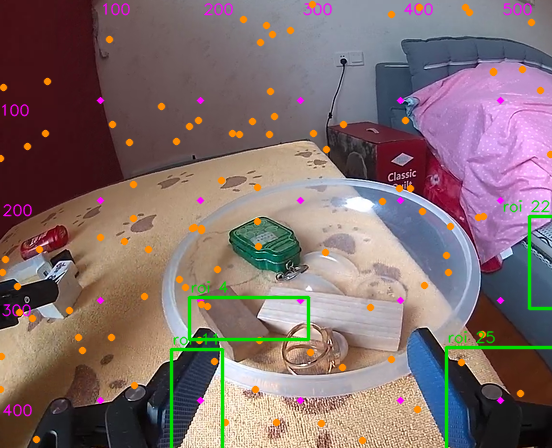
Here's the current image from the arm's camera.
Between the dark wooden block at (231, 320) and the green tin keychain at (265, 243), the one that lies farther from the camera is the green tin keychain.
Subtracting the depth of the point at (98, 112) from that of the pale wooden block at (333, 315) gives -113.4 centimetres.
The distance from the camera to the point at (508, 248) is 81.4 centimetres.
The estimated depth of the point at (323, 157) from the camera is 47.7 centimetres.
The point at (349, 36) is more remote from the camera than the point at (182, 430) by 136.3 centimetres.
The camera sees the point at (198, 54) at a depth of 139.2 centimetres.
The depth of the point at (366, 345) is 16.0 centimetres.
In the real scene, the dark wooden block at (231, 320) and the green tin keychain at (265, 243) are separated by 7.9 centimetres, point to point.
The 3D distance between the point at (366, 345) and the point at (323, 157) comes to 36.6 centimetres.
